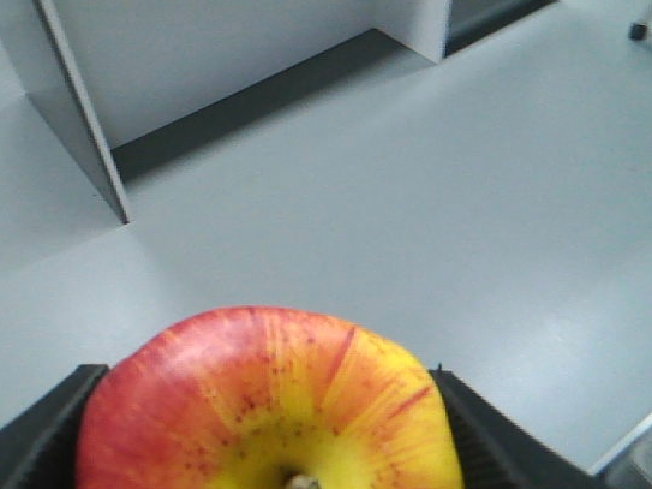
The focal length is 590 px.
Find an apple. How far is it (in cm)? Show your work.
Position in the image: (268, 437)
Edges: (79, 437), (452, 437)
Size in the image = 452 − 79 = 373 px
Physical size ≈ 6.2 cm
Distance from the camera = focal length × physical size / size in the image = 590 × 6.2 / 373 = 9.8 cm
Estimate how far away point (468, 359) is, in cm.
127.9
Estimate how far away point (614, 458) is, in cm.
52.4
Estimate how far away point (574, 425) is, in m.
1.17
